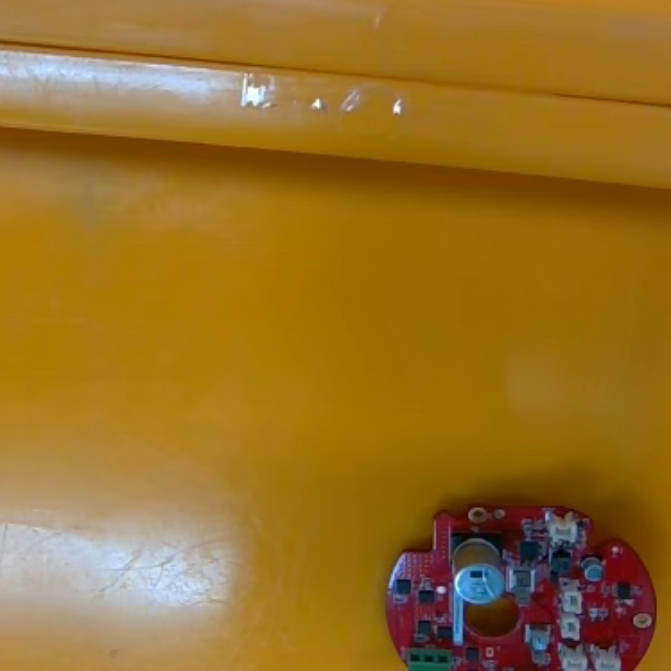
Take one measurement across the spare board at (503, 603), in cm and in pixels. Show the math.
Actual span ≈ 9.5 cm
Opposite edges: (392, 575), (649, 640)
Span in pixels = √((649 - 392)² + (640 - 575)²) = 265 px
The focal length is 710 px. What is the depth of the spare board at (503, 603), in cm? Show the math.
Distance from the camera = focal length × actual span / span in pixels = 710 × 9.5 / 265 = 25.5 cm
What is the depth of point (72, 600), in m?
0.26
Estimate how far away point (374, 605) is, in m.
0.26
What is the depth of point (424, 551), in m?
0.24
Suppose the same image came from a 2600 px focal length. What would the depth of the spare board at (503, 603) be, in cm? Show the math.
Distance from the camera = focal length × actual span / span in pixels = 2600 × 9.5 / 265 = 93.2 cm
